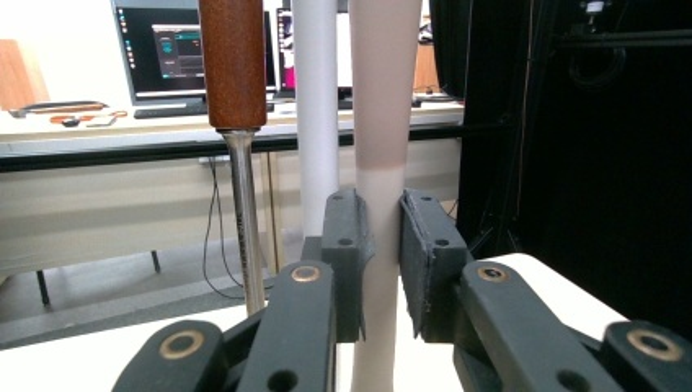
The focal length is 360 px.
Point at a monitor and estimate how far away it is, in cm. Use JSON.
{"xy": [159, 35], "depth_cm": 144.0}
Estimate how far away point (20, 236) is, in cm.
119.1
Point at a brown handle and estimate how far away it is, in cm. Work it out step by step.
Position in the image: (232, 18)
Edges: (204, 66), (263, 64)
Apparent span = √((263 − 204)² + (66 − 64)²) = 59 px
Real span ≈ 1.7 cm
Depth = focal length × real span / apparent span = 360 × 1.7 / 59 = 10.4 cm
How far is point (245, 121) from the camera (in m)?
0.106
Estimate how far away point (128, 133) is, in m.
1.195
